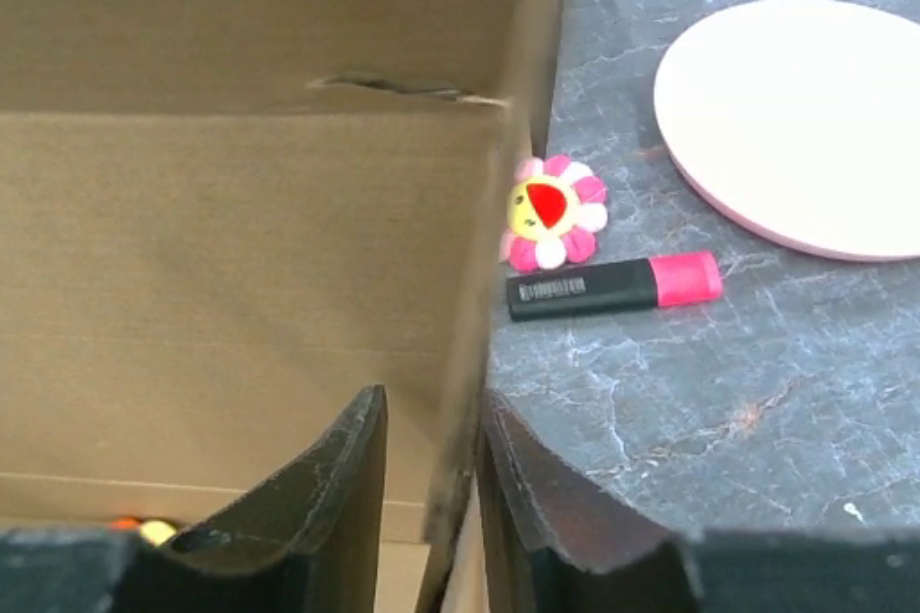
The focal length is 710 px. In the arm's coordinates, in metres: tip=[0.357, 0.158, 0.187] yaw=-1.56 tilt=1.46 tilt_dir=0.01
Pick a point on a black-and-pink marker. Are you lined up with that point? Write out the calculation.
Black-and-pink marker: at (671, 279)
Spot straight below the gripper: (456, 584)
Error right in the image ≈ 0.109 m
Error up in the image ≈ 0.138 m
Image right, in the arm's axes = (cos(yaw), sin(yaw)) = (cos(-1.56), sin(-1.56)) = (0.011, -1.000)
Image up, in the arm's axes = (-sin(yaw), cos(yaw)) = (1.000, 0.011)
Move = error right × image right + error up × image up = 0.109 × (0.011, -1.000) + 0.138 × (1.000, 0.011) = (0.139, -0.107) m
New position = tip + move = (0.357, 0.158) + (0.139, -0.107) = (0.496, 0.051) m
Distance to move = √(0.139² + (-0.107)²) = 0.175 m
Lined up (within 0.02 m)? 0.175 ≥ 0.02, so no
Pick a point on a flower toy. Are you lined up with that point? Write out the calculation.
Flower toy: at (559, 196)
Spot straight below the gripper: (456, 584)
Error right in the image ≈ 0.060 m
Error up in the image ≈ 0.189 m
Image right, in the arm's axes = (cos(yaw), sin(yaw)) = (cos(-1.56), sin(-1.56)) = (0.011, -1.000)
Image up, in the arm's axes = (-sin(yaw), cos(yaw)) = (1.000, 0.011)
Move = error right × image right + error up × image up = 0.060 × (0.011, -1.000) + 0.189 × (1.000, 0.011) = (0.190, -0.058) m
New position = tip + move = (0.357, 0.158) + (0.190, -0.058) = (0.547, 0.100) m
Distance to move = √(0.190² + (-0.058)²) = 0.199 m
Lined up (within 0.02 m)? 0.199 ≥ 0.02, so no
